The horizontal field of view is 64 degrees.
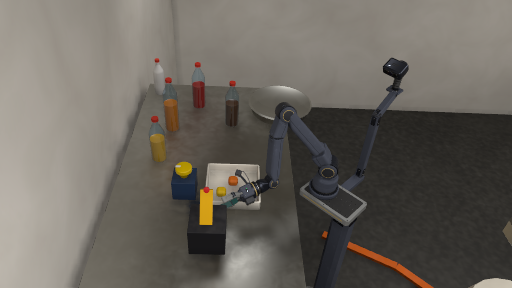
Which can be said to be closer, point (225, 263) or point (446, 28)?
point (225, 263)

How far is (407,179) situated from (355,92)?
1.06m

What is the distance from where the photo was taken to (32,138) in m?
1.17

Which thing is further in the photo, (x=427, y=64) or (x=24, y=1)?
(x=427, y=64)

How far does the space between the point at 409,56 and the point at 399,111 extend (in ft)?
1.97

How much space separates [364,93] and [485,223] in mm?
1591

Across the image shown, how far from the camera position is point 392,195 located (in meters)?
3.22

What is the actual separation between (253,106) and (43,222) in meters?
1.29

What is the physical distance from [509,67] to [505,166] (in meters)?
0.98

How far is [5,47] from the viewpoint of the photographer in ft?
3.35

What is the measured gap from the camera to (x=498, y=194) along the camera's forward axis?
3.30m

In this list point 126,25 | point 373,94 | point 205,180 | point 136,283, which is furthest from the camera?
point 373,94

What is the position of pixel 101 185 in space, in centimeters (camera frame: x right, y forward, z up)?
(-67.2, 178.9, -18.0)

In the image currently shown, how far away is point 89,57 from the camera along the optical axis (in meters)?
1.59

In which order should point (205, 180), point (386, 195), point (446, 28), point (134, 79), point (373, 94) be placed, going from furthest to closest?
point (373, 94)
point (446, 28)
point (386, 195)
point (134, 79)
point (205, 180)

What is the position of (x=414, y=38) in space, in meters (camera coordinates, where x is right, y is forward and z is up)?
(1.411, 3.665, 0.939)

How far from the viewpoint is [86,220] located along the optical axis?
5.319ft

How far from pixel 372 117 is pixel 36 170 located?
126.1cm

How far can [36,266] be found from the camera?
4.003 feet

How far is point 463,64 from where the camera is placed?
3.84 m

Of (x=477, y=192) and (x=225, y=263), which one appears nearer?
(x=225, y=263)

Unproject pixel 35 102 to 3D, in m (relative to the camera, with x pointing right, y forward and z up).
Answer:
(-0.633, 1.181, 0.119)

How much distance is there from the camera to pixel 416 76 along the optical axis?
3.91 m
